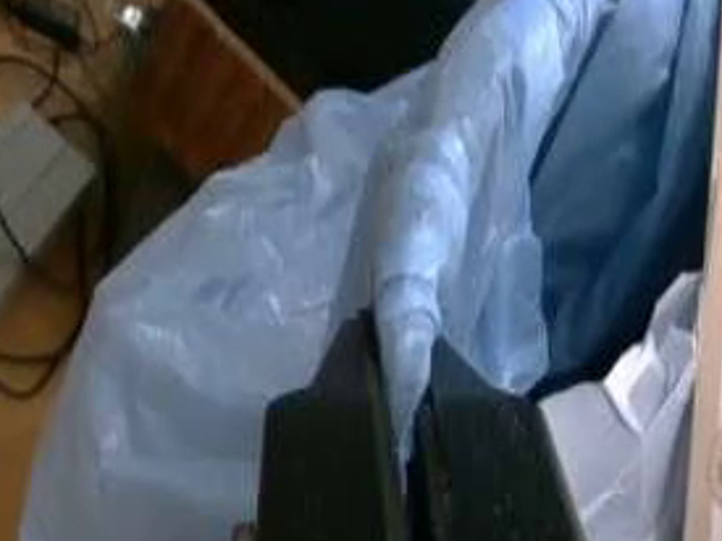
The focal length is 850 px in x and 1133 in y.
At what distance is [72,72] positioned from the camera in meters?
1.311

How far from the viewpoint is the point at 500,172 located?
0.535ft

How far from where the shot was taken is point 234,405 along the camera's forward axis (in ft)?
0.485

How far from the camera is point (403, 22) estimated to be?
1.025 feet

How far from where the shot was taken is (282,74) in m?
1.072

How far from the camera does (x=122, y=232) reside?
1186 mm

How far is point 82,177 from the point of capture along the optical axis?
1.149m

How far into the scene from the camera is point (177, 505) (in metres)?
0.145

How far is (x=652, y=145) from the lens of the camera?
196mm

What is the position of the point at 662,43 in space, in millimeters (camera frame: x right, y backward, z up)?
(64, -189, 36)
